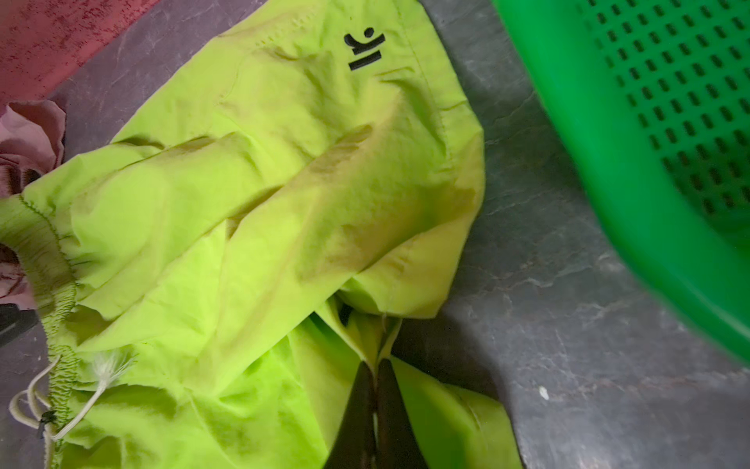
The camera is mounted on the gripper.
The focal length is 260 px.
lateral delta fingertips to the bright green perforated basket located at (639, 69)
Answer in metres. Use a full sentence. With respect to the gripper tips, the lateral displacement of the bright green perforated basket located at (639, 69) is 0.135 metres to the right.
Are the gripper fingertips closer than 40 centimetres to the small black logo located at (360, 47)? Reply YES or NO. YES.
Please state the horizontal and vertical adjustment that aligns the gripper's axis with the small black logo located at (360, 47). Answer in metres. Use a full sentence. To line the gripper up with the small black logo located at (360, 47) in its own frame, it should move 0.005 metres to the left and 0.111 metres up.
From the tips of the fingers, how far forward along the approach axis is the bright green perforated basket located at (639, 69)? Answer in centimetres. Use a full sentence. The approach depth from the fingertips to the bright green perforated basket located at (639, 69) is about 8.6 centimetres.
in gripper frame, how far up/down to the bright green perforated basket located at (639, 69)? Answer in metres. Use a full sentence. The gripper's vertical error to the bright green perforated basket located at (639, 69), expressed in its own frame, is 0.095 metres up.
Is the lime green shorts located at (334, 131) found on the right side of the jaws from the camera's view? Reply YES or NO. NO.
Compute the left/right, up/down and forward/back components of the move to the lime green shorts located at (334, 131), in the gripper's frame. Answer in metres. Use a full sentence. Measured from the fingertips in the tool frame, the lime green shorts located at (334, 131) lies 0.024 metres to the left, 0.060 metres up and 0.139 metres forward.
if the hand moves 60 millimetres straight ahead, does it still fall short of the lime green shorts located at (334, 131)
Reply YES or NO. YES.
